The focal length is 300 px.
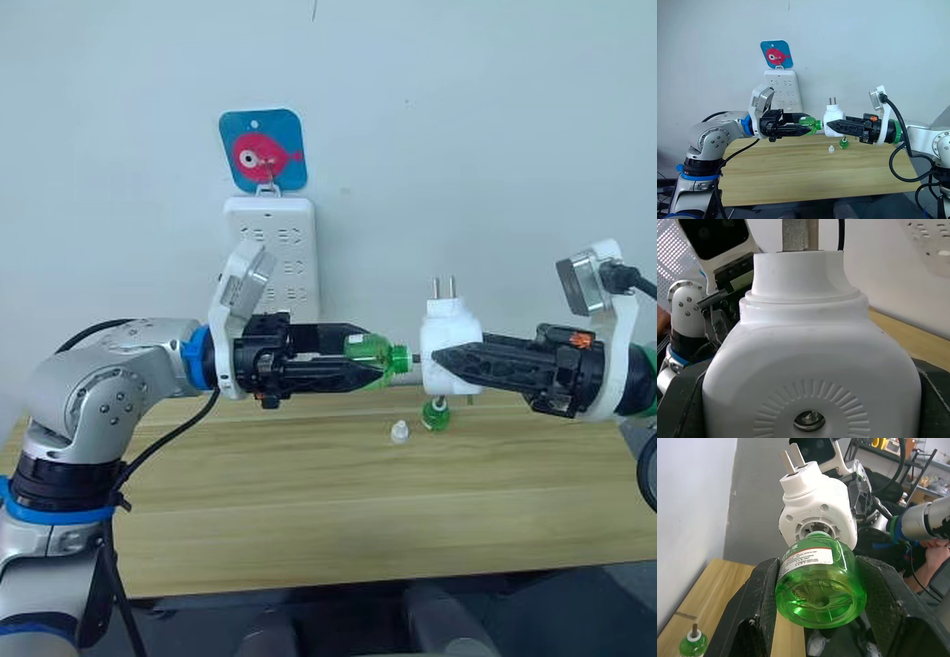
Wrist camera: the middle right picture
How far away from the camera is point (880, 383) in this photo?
0.241 ft

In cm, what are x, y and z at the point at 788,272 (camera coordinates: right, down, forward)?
(-0.4, -1.4, 7.5)

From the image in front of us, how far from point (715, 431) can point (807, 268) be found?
48 mm

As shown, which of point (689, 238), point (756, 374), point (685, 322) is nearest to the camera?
point (756, 374)

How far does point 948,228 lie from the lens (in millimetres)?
265

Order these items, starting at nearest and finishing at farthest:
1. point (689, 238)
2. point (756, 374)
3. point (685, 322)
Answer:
point (756, 374) < point (689, 238) < point (685, 322)

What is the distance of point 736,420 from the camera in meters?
0.07

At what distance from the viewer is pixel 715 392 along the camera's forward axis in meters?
0.07

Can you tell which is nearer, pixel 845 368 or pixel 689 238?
pixel 845 368

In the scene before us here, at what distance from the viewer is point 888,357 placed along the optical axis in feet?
0.24

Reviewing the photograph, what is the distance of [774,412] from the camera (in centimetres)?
7.4

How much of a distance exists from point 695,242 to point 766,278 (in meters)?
0.15

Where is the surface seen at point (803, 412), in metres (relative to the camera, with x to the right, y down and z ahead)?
(0.000, 0.022, 0.077)

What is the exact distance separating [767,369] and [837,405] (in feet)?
0.07

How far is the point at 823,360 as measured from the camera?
71 mm

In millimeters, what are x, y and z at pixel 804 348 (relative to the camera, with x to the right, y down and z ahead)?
(0, 5, 71)

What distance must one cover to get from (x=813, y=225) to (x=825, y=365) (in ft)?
0.14

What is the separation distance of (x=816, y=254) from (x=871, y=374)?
1.27 inches

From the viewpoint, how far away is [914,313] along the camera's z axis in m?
0.53

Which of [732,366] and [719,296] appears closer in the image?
[732,366]

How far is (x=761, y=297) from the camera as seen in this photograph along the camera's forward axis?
3.08 inches
